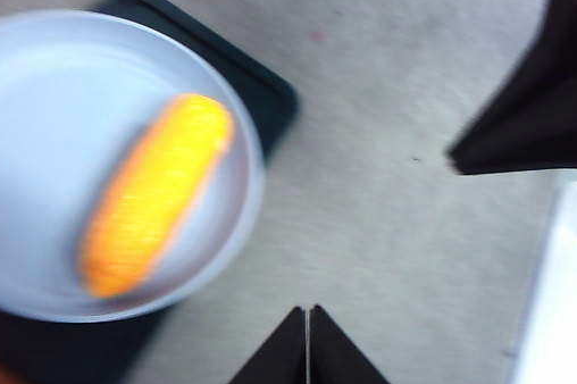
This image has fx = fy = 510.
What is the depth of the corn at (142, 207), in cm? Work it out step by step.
Real size ≈ 13.7 cm
Endpoints: (87, 291), (213, 100)
Apparent size = √((213 − 87)² + (291 − 100)²) = 229 px
Depth = focal length × real size / apparent size = 510 × 13.7 / 229 = 30.5 cm
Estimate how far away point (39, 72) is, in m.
0.344
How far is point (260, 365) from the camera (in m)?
0.092
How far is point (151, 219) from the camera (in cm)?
29.3
